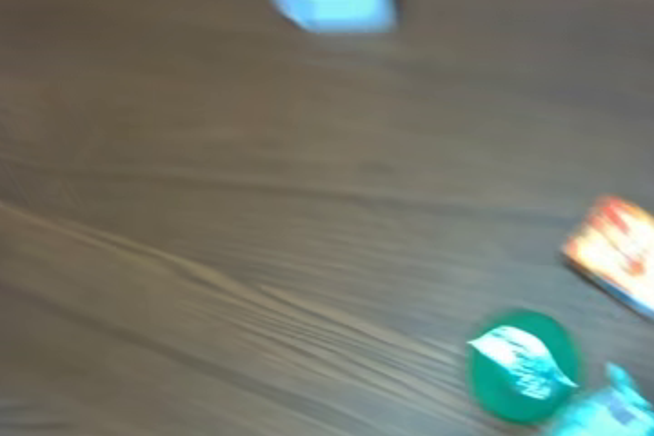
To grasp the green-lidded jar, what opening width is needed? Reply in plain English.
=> Side to side, the width of the green-lidded jar is about 2.5 inches.
